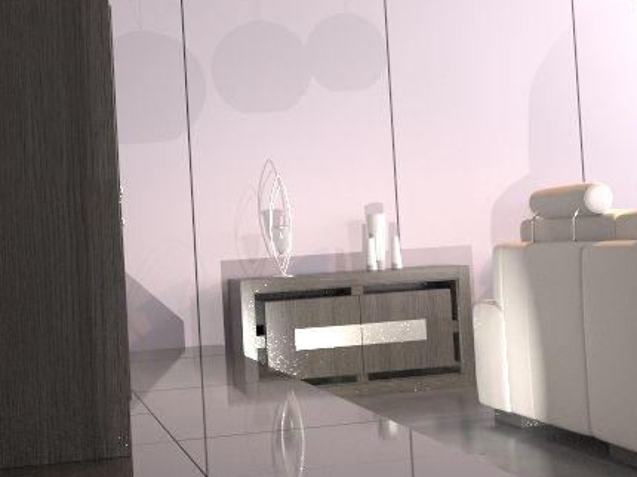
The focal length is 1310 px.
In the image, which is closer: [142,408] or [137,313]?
[142,408]

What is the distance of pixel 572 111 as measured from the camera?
6.63m

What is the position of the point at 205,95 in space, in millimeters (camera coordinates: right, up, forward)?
(-535, 677, 6210)

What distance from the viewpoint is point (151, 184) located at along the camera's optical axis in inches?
242

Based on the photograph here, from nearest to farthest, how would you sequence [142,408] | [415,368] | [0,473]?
[0,473]
[142,408]
[415,368]

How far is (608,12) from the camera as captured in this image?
21.9 feet

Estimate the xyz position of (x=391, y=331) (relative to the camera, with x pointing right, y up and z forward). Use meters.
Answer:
(0.33, -0.42, 5.96)

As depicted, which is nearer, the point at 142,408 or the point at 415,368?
the point at 142,408

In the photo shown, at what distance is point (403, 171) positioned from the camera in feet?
21.1

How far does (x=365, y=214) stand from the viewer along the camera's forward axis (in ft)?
20.9

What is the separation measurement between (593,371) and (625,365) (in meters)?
0.23

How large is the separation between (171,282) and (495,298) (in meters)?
1.90

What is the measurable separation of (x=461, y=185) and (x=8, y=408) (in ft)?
13.2

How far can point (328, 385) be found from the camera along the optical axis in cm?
593

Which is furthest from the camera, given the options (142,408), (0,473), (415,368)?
(415,368)

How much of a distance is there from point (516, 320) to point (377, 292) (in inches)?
61.3

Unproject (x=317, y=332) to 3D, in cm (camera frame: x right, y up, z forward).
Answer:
(0, -42, 588)

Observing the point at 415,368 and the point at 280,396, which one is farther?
the point at 415,368

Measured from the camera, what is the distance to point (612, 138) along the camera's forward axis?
21.9ft

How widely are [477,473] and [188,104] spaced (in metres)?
4.08

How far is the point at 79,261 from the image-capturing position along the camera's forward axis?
277cm

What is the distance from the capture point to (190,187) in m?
6.19

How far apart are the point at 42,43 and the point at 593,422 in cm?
213
